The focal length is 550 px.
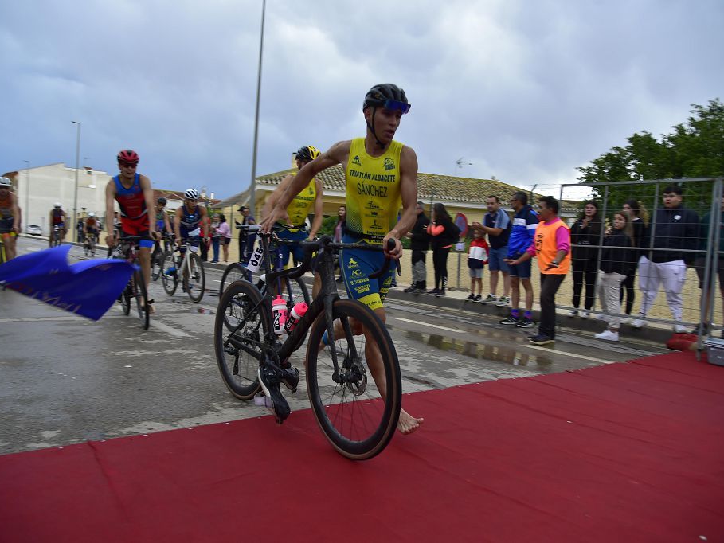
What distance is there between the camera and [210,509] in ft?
7.89

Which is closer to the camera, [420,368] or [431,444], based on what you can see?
[431,444]

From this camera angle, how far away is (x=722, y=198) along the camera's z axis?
21.6ft

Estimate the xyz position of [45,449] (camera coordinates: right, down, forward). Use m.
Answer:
(-1.69, 0.95, 2.90)

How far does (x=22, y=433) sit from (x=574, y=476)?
10.2 ft

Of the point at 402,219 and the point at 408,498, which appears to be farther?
the point at 402,219

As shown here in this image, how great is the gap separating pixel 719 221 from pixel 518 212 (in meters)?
2.79

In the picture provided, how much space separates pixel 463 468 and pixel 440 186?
1266 inches

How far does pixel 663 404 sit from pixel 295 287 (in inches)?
126

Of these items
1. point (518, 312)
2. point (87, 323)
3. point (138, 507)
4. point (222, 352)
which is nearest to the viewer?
point (138, 507)

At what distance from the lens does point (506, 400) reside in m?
4.37

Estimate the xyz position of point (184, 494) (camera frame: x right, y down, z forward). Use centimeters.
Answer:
(-83, 104, 254)

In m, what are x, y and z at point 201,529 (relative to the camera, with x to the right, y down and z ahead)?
(-0.66, 1.06, 2.25)

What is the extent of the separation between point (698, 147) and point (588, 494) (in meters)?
36.8

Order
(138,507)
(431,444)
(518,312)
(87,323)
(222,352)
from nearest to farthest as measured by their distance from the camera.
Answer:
(138,507) < (431,444) < (222,352) < (87,323) < (518,312)

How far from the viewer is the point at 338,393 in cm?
321

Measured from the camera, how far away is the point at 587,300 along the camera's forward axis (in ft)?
27.9

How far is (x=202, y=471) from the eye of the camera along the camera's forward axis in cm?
277

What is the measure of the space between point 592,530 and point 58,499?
237cm

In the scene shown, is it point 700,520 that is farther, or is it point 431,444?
point 431,444

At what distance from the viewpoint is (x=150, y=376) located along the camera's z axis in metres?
4.44

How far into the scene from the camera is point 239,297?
153 inches

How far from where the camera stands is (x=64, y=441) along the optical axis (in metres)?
3.03
